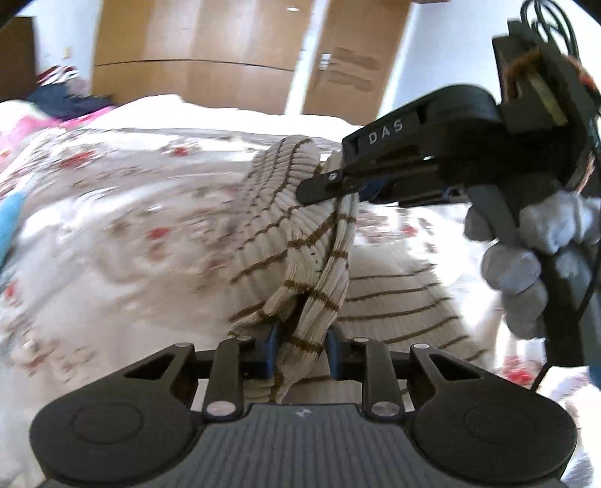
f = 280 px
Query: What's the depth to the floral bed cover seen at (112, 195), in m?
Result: approximately 0.35 meters
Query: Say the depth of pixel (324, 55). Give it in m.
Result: approximately 2.26 meters
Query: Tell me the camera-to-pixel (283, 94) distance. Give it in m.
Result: approximately 2.01 meters
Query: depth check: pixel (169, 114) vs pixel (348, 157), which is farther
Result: pixel (169, 114)
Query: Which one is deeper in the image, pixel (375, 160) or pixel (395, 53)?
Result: pixel (395, 53)
